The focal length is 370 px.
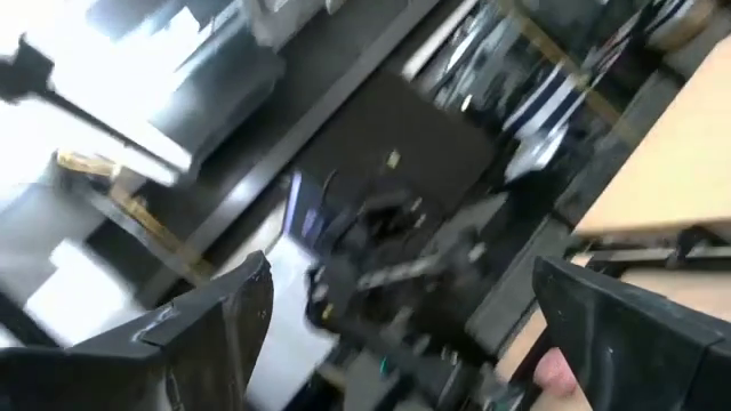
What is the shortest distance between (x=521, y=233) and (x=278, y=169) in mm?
2111

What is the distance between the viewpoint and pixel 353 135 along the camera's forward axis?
3.438 m

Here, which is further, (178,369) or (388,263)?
(388,263)

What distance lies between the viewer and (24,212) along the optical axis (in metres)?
2.778

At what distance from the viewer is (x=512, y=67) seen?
3.413 m

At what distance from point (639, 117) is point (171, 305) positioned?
3518 mm

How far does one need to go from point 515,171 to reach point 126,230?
2949mm

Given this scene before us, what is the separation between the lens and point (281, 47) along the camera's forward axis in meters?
3.458

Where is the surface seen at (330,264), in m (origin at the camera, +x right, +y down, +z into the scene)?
(-0.041, 0.054, 0.359)

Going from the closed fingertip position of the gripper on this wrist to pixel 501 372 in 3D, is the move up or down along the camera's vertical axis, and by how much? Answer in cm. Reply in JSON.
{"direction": "down", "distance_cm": 32.5}

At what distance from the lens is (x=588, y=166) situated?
9.099 feet

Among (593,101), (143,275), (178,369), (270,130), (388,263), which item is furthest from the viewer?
(270,130)

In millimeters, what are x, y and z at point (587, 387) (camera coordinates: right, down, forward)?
(49, 41, 85)

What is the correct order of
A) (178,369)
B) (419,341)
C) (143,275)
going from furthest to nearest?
(143,275) > (419,341) > (178,369)

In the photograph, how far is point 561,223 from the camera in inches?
108.34

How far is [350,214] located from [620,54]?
275.6 centimetres

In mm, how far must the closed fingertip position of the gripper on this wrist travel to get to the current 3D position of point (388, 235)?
294

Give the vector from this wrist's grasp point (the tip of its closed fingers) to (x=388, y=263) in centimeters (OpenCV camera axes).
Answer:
(0.6, 3.7, 26.5)

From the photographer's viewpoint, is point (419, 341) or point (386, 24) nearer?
point (419, 341)

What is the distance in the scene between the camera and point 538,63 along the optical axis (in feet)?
11.175

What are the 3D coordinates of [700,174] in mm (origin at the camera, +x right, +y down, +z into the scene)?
(644, -67, 724)

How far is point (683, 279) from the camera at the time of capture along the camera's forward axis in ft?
1.776

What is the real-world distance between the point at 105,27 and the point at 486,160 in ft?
9.280

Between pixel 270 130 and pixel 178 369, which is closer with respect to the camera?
pixel 178 369

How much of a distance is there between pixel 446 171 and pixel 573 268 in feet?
10.978

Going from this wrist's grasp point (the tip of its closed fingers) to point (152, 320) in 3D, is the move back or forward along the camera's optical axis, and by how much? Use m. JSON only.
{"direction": "back", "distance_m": 0.041}

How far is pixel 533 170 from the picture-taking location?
2.143m
